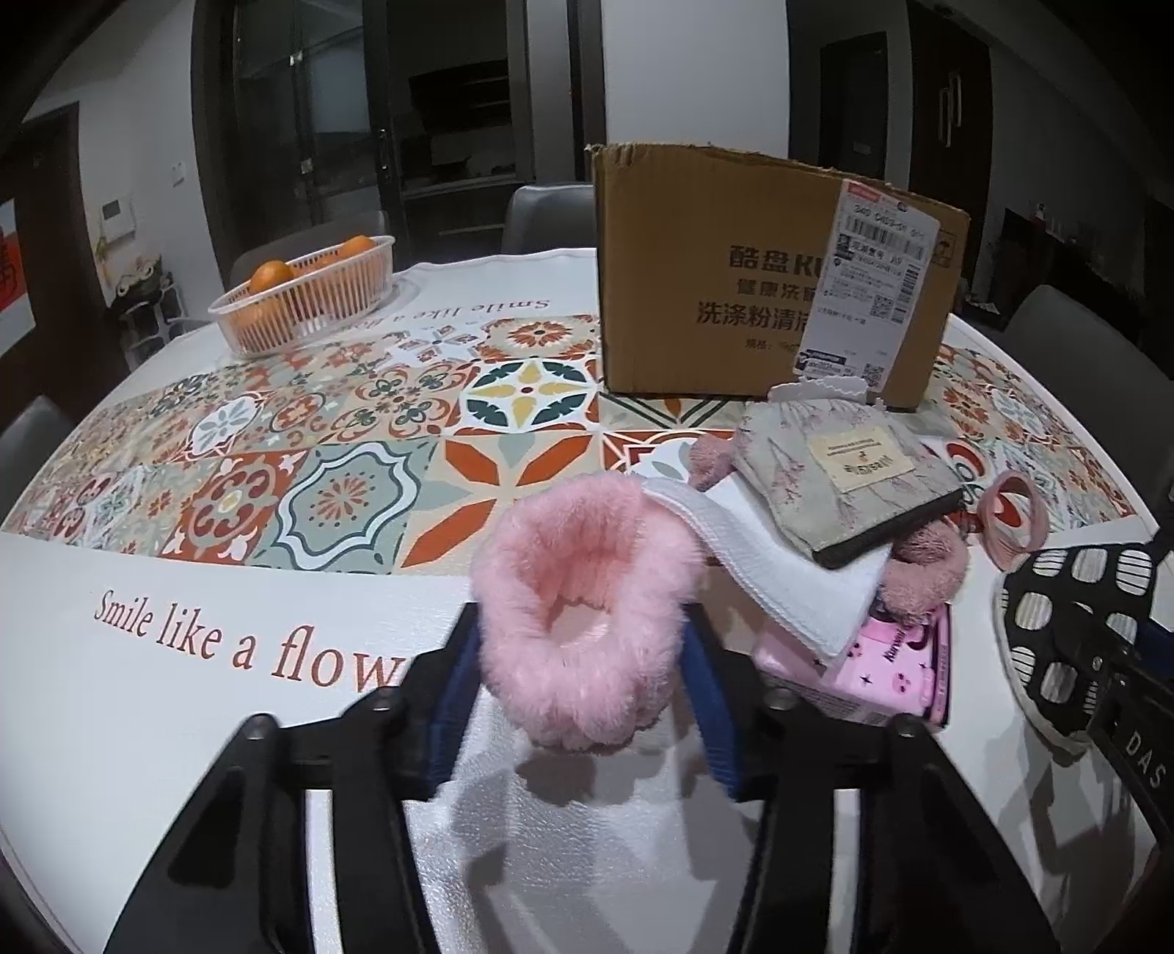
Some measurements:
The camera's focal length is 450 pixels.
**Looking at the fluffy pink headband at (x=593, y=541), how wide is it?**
That'd be about 5.7 centimetres.

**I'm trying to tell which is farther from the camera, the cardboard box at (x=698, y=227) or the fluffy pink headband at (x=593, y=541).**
Farther: the cardboard box

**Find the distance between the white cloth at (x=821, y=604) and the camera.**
11.9 centimetres or so.

